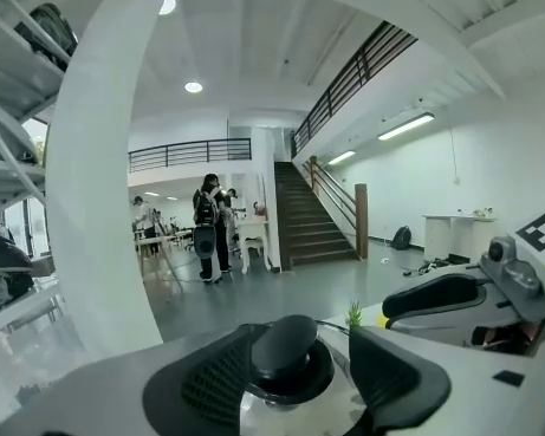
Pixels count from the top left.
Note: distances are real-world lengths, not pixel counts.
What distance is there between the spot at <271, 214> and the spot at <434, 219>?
2.42 m

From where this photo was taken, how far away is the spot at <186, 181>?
5.94 m

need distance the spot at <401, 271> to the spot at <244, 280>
2.21 m

